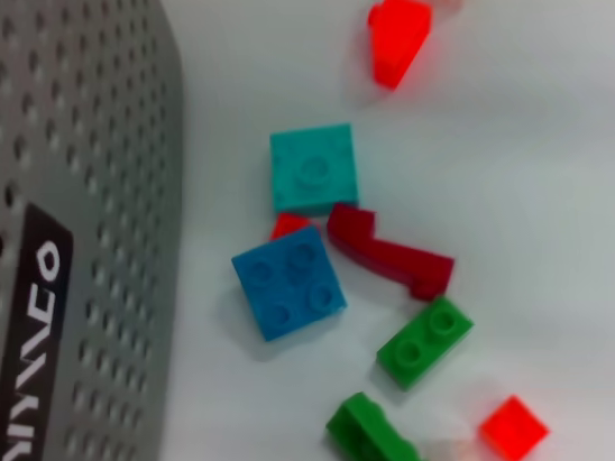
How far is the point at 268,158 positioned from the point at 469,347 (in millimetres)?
103

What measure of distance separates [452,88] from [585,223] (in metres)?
0.073

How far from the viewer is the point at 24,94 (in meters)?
0.139

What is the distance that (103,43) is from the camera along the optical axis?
0.184 metres

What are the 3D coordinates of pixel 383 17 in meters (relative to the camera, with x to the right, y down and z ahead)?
(0.030, -0.084, 0.269)

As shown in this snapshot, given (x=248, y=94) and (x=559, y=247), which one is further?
(x=248, y=94)

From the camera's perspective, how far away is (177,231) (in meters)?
0.244

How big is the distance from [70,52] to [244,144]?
0.113 metres

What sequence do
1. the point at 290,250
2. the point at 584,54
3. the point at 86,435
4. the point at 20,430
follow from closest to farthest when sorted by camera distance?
the point at 20,430 < the point at 86,435 < the point at 290,250 < the point at 584,54

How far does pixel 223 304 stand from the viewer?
0.245 m

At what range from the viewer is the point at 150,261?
0.209m

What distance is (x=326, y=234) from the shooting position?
24.9 cm

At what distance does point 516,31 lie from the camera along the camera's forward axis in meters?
0.276

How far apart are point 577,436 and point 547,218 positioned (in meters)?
0.076

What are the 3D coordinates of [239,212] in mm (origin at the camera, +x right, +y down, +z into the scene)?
(-26, -7, 259)

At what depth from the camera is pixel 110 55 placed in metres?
0.188

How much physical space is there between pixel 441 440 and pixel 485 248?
0.225ft

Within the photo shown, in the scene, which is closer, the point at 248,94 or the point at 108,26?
the point at 108,26

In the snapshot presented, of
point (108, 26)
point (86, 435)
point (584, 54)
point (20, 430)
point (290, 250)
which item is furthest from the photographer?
point (584, 54)

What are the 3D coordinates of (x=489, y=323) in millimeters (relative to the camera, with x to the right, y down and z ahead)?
(62, 32, 234)

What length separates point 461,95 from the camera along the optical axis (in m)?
0.268

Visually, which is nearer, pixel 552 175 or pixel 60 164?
pixel 60 164

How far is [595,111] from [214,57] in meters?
0.152
